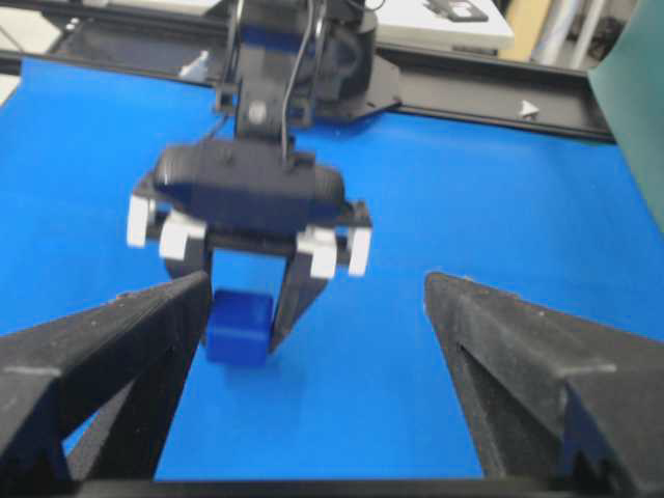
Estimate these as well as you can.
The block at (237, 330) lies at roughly 15.9 inches from the camera.
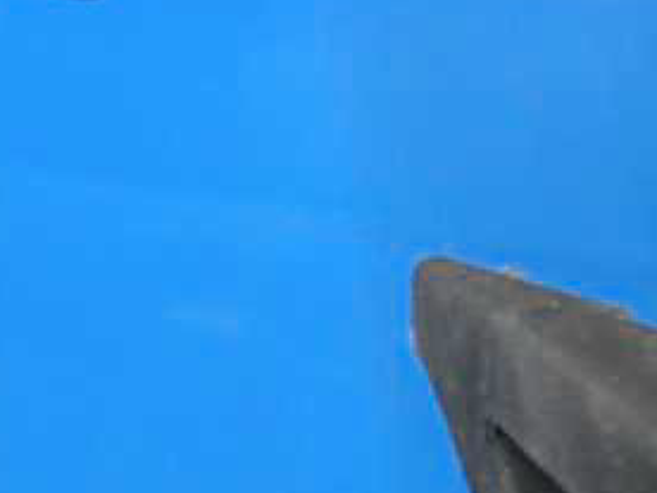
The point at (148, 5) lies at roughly 26.9 inches from the camera.
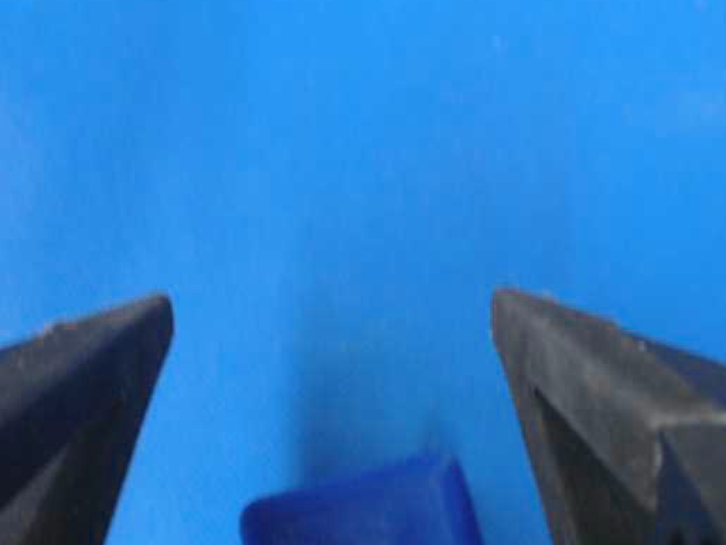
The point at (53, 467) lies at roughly 4.9 inches from the camera.
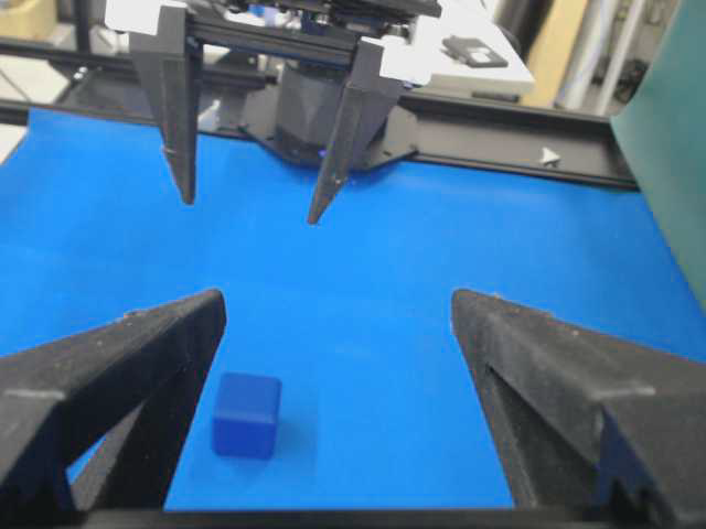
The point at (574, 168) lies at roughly 33.7 inches from the camera.
